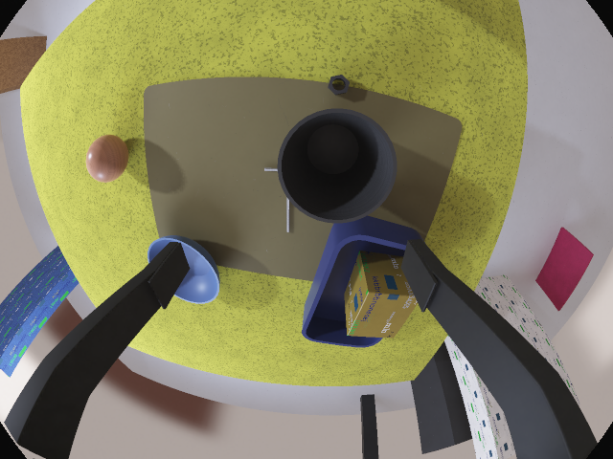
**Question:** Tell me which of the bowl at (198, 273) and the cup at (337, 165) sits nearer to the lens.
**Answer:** The cup

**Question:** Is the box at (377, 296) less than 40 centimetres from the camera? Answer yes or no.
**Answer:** Yes

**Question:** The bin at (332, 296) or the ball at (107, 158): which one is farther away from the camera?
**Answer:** The bin

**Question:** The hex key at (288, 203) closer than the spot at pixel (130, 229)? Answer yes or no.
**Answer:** Yes

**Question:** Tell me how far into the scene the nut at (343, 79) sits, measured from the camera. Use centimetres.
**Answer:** ~18.4 centimetres

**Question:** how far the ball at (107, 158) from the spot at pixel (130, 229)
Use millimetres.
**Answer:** ~157 millimetres

